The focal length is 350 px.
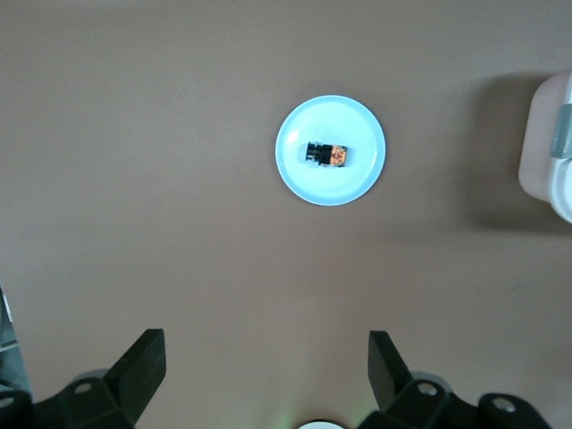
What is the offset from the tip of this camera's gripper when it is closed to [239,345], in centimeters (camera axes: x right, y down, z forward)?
(-8.9, 19.7, 54.1)

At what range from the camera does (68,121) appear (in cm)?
65.5

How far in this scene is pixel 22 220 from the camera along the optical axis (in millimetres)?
708

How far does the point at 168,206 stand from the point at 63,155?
232 mm

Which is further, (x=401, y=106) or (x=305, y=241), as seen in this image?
(x=305, y=241)

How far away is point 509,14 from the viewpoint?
1.756 feet

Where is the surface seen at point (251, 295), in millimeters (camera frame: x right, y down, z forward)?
(-73, 151, 681)

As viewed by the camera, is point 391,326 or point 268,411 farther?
point 268,411

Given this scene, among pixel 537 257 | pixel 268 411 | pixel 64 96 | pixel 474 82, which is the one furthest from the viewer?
pixel 268 411

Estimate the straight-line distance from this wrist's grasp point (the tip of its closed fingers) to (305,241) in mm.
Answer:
484

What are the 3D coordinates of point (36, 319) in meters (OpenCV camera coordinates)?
(-0.554, 0.222, 0.752)

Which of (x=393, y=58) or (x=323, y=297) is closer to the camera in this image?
(x=393, y=58)

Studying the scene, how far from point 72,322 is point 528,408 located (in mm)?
856

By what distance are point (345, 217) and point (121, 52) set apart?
0.500m

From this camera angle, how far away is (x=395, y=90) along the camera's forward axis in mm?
576

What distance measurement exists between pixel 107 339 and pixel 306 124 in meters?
0.613

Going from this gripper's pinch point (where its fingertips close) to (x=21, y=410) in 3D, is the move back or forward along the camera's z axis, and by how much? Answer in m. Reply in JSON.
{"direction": "back", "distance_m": 0.066}

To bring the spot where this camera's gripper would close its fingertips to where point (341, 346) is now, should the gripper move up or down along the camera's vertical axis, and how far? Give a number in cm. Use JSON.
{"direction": "down", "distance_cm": 18.9}

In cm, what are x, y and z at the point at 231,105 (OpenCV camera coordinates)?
(-10.1, -19.9, 61.3)

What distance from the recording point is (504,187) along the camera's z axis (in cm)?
58.5

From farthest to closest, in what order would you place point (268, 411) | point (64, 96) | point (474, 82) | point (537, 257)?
1. point (268, 411)
2. point (64, 96)
3. point (537, 257)
4. point (474, 82)

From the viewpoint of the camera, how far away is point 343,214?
0.628m

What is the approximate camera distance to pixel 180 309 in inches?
27.78

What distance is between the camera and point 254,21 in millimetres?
581

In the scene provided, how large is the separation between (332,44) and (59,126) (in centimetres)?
53.3

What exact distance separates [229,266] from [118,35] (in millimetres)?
465

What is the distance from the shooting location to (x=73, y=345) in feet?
2.474
